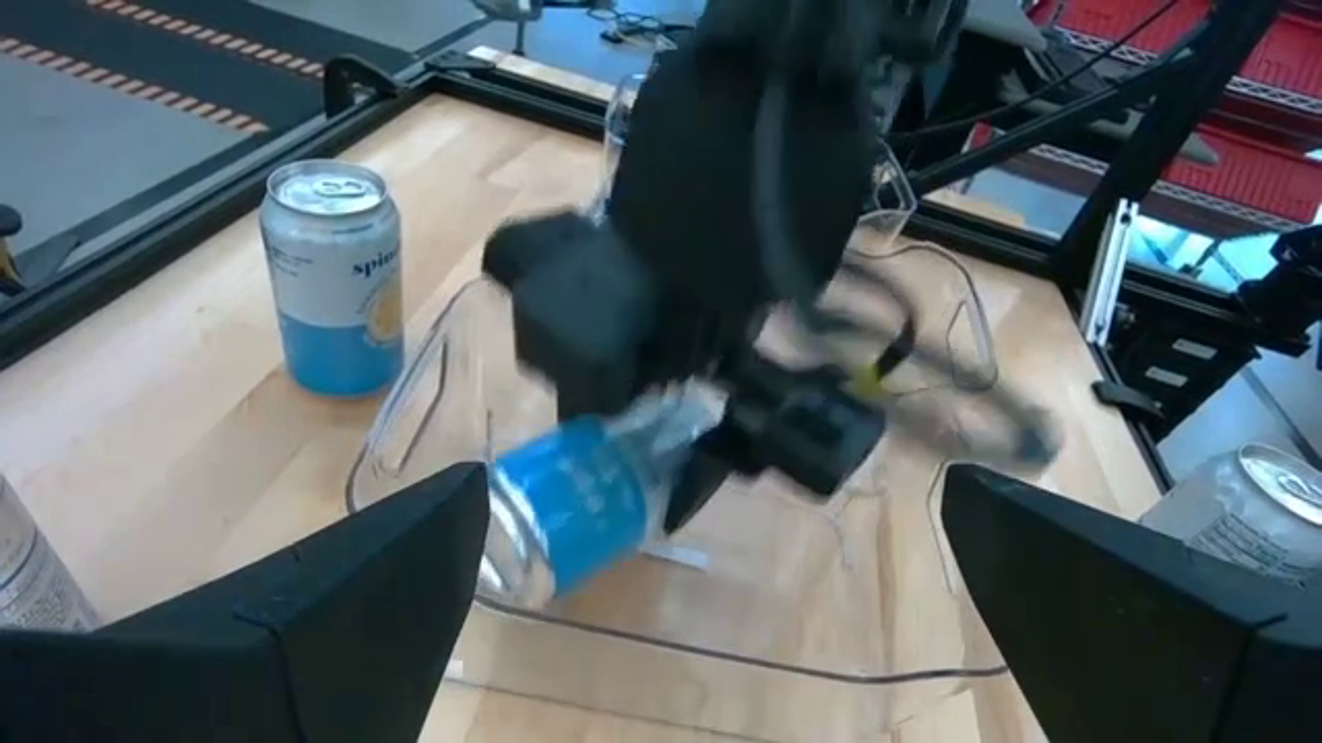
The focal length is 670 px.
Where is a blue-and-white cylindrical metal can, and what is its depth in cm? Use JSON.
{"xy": [327, 207], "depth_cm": 32.6}
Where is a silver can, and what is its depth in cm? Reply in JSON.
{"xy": [1242, 512], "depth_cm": 34.1}
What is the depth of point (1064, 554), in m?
0.08
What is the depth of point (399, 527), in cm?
7.9
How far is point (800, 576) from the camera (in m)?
0.37
